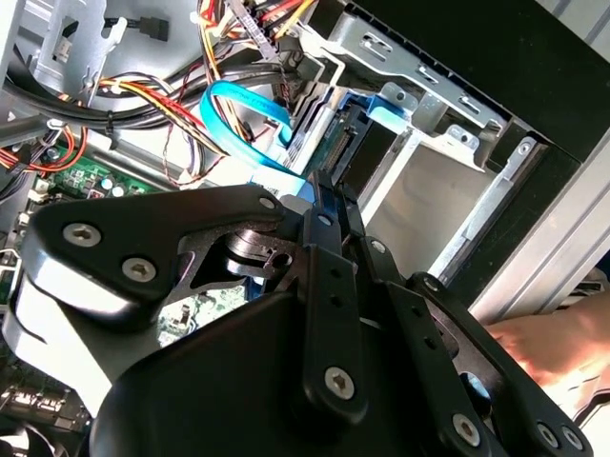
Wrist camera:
Prompt: Which one is more distant from the lens: the surface at (587,345) or the surface at (183,49)?
Response: The surface at (587,345)

Prompt: Estimate the camera's range to the surface at (18,389). Roughly is fine. Say it as you would aloud.
Response: Three hundred forty-four millimetres

Prompt: Find the depth of the surface at (27,49). Roughly is fine. Say it as you would aloud.
Response: Two hundred fifty-four millimetres

